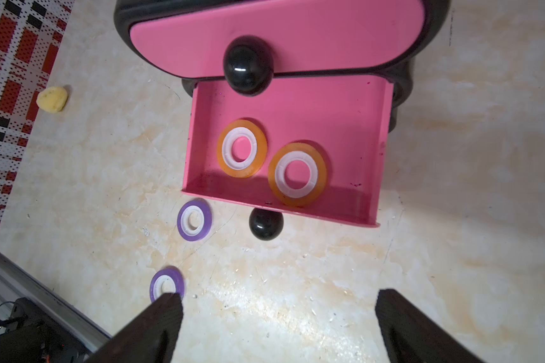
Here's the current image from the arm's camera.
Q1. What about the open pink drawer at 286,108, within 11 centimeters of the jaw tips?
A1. No

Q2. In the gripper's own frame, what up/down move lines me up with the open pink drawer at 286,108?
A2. Up: 5.9 centimeters

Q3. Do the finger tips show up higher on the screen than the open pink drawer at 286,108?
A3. No

